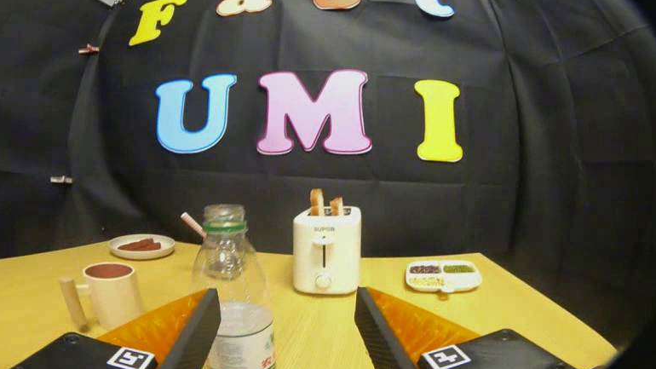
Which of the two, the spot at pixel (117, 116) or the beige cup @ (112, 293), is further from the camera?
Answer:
Between the spot at pixel (117, 116) and the beige cup @ (112, 293), the object deeper in the scene is the spot at pixel (117, 116).
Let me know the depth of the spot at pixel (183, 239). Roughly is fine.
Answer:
From the viewpoint of this photo, the spot at pixel (183, 239) is 0.87 m away.
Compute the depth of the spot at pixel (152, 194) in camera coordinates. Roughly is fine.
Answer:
The spot at pixel (152, 194) lies at roughly 0.87 m from the camera.
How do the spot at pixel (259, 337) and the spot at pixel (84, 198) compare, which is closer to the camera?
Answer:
Of the spot at pixel (84, 198) and the spot at pixel (259, 337), the one nearer the lens is the spot at pixel (259, 337).
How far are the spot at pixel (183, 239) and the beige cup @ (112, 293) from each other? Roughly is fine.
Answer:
The beige cup @ (112, 293) lies at a distance from the spot at pixel (183, 239) of about 0.67 m.
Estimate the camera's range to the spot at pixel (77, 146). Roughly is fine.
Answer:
The camera is separated from the spot at pixel (77, 146) by 0.88 m.
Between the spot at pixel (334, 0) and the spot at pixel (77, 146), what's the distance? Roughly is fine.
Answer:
The 3D distance between the spot at pixel (334, 0) and the spot at pixel (77, 146) comes to 1.33 m.
